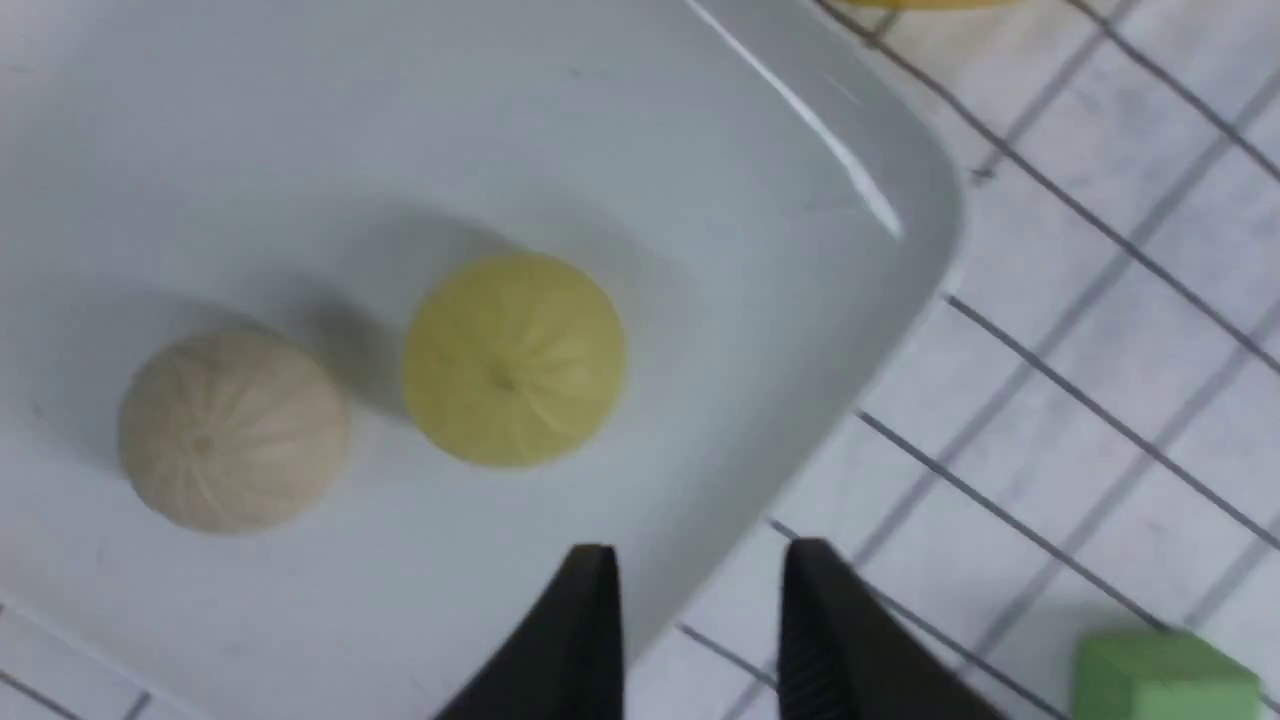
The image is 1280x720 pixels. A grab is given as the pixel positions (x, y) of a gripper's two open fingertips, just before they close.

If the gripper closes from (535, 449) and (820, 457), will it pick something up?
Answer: No

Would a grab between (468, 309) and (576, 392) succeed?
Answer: No

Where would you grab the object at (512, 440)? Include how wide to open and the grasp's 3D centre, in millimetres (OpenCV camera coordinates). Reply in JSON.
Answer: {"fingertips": [[403, 265], [636, 433]], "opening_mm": 74, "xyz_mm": [-36, -7, 236]}

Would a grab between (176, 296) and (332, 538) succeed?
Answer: Yes

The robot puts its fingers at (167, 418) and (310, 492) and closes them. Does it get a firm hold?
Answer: No

